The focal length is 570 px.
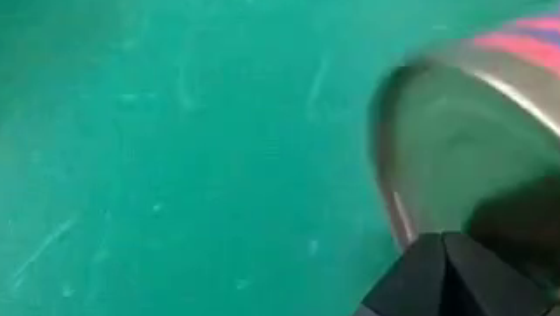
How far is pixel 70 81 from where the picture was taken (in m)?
0.167

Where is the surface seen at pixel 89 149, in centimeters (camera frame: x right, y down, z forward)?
(-4.7, -0.2, 15.7)

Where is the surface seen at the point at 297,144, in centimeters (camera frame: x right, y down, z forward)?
(0.5, -0.4, 14.8)

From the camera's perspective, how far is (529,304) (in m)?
0.068

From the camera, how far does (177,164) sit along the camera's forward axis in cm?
15.1

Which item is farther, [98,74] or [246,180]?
[98,74]

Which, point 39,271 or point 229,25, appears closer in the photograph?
point 39,271

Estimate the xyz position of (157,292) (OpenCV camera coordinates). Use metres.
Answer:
(-0.027, 0.031, 0.137)

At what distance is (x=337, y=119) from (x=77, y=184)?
0.067 metres

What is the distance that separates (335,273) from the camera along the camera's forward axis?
132mm

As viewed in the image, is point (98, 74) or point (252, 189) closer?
point (252, 189)

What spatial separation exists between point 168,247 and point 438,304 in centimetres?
8.4

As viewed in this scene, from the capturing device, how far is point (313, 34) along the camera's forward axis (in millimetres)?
162

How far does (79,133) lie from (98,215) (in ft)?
0.080

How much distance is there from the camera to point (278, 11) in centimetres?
16.8

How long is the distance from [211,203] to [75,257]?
0.109 feet

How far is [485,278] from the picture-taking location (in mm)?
78

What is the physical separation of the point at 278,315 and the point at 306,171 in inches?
1.41

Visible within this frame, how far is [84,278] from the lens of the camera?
5.58 inches

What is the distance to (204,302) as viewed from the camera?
13.4cm
